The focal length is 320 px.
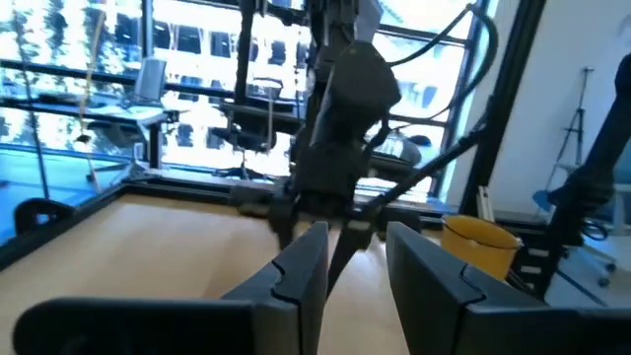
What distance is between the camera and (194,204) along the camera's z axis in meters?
0.652

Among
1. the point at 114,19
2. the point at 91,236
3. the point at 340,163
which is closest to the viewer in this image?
the point at 340,163

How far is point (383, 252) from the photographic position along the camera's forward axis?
57.4 cm

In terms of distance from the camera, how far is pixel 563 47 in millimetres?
3015

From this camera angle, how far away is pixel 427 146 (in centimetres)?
127.3

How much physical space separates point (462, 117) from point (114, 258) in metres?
3.339

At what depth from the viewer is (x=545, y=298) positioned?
740 millimetres

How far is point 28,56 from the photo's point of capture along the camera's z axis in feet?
9.202

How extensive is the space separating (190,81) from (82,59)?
95.8 centimetres

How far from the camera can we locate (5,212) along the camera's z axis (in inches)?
80.41

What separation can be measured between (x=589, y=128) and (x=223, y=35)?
3744 millimetres

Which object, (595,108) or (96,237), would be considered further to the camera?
(595,108)

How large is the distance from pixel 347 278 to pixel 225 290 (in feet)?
0.585

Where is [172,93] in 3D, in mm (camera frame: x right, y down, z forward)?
(-1439, -858, 3117)

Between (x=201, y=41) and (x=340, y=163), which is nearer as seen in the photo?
(x=340, y=163)

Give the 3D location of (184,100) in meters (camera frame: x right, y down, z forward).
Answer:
(-1.316, -0.792, 3.127)

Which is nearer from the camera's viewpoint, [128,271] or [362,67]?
[362,67]

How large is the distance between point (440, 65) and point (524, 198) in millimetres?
1652

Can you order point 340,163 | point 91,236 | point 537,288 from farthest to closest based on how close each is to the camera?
point 537,288 → point 91,236 → point 340,163

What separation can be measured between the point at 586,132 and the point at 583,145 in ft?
0.437

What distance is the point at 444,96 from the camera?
337.3 cm

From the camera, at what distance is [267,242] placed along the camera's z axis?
0.551 metres

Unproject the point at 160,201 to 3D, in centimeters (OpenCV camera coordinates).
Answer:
(-32.0, 4.3, 64.2)
